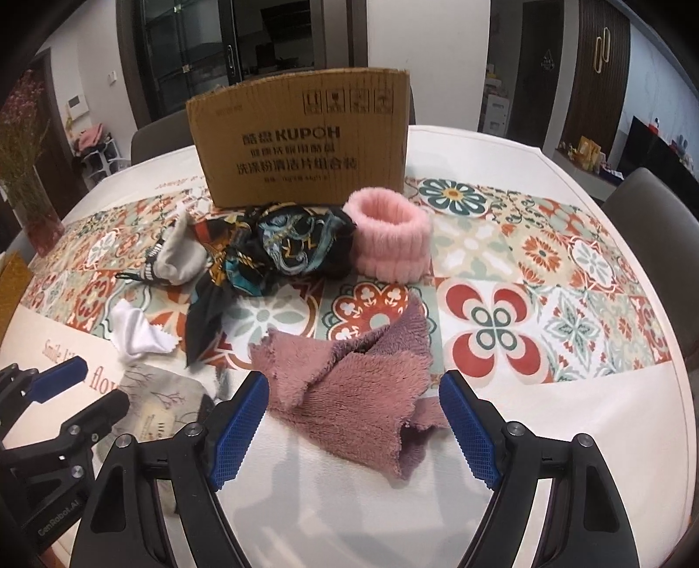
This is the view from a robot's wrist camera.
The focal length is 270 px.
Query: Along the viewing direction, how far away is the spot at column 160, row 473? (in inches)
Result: 2.1 in or so.
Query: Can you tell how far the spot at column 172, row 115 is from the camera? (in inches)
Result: It's 21.0 in away.
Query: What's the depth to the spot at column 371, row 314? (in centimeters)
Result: It's 20.1 cm away.
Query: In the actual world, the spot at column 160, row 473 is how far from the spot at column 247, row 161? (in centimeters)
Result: Best guess: 28.3 cm.
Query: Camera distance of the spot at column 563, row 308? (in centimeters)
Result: The camera is 19.7 cm from the spot at column 563, row 308.
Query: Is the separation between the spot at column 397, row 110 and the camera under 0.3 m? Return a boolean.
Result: True
